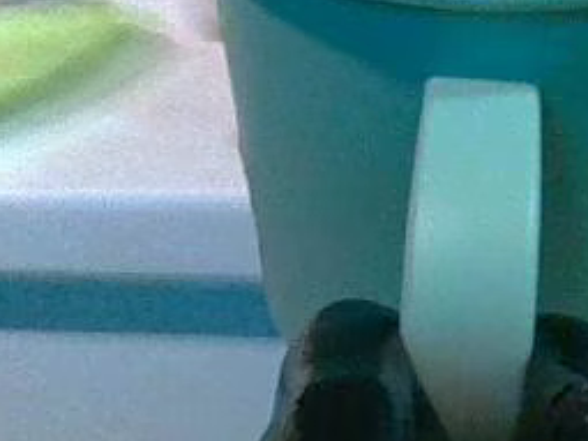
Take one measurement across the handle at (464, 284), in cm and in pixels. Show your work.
Real span ≈ 1.2 cm
Opposite edges: (405, 281), (536, 289)
Apparent span = √((536 − 405)² + (289 − 281)²) = 131 px
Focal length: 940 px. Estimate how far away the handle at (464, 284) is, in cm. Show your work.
Depth = focal length × real span / apparent span = 940 × 1.2 / 131 = 8.6 cm
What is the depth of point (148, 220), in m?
0.34
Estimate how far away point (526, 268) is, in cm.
8.3
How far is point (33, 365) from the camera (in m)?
0.41
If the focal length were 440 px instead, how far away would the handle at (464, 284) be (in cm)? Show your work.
Depth = focal length × real span / apparent span = 440 × 1.2 / 131 = 4.0 cm
